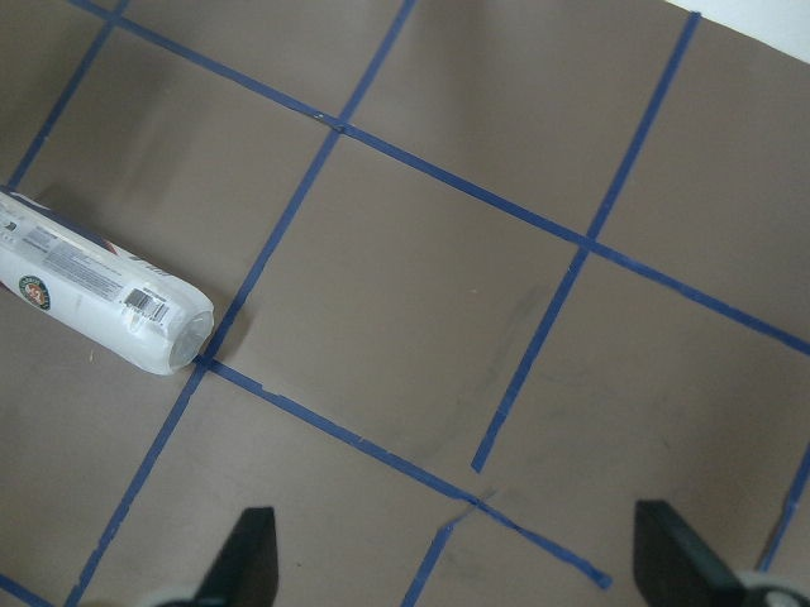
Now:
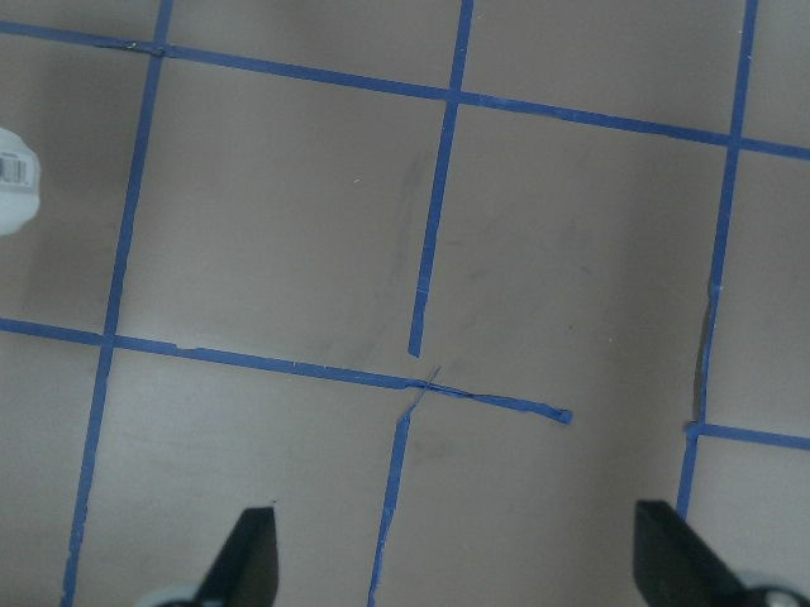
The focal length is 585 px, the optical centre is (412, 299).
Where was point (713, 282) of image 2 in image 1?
[789, 498]
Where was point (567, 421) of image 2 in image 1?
[605, 587]
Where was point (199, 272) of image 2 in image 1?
[306, 327]
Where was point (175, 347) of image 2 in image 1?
[260, 387]
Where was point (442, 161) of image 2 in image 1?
[558, 298]
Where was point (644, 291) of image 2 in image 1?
[718, 484]
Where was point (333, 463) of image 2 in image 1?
[366, 548]
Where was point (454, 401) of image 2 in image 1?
[500, 529]
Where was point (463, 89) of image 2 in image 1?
[598, 240]
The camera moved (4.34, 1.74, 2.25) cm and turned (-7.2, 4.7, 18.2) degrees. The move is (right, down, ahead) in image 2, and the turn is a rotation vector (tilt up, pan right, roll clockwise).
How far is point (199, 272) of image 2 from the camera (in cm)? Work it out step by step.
Match in image 1: (306, 327)
Lens distortion: small
Corrected for the turn = (306, 327) rotated by (7.2, -4.7, -18.2) degrees = (259, 294)
Parallax in x = 259 - 199 = 60 px
Pixels from centre = 259 - 412 = -153 px
Depth = (focal length * move right - pixels from centre * move ahead) / parallax = (585 * 4.34 - (-153) * 2.25) / 60 = (2538.9 - (-344.25)) / 60 = 2883.15 / 60 = 48.1 cm
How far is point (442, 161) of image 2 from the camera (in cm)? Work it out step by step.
Match in image 1: (558, 298)
Lens distortion: small
Corrected for the turn = (558, 298) rotated by (7.2, -4.7, -18.2) degrees = (491, 188)
Parallax in x = 491 - 442 = 49 px
Pixels from centre = 491 - 412 = 79 px
Depth = (focal length * move right - pixels from centre * move ahead) / parallax = (585 * 4.34 - 79 * 2.25) / 49 = (2538.9 - 177.75) / 49 = 2361.15 / 49 = 48.2 cm
